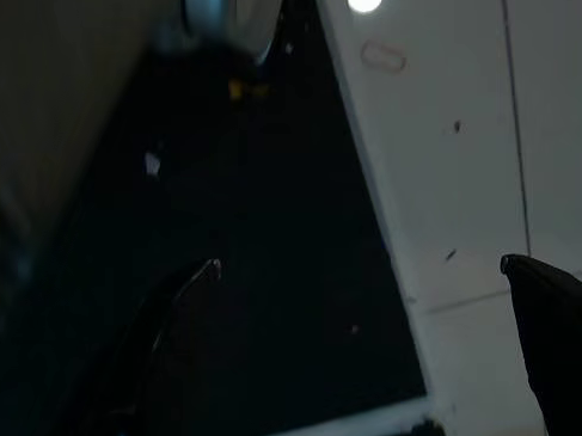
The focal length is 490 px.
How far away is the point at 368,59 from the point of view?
543 millimetres

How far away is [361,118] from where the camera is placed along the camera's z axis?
562 mm

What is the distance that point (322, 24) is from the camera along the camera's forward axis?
520 millimetres

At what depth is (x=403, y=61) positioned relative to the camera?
0.551 m

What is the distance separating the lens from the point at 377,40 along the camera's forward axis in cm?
53.9

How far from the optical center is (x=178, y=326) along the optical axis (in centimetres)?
8.8

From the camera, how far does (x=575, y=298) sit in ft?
0.278
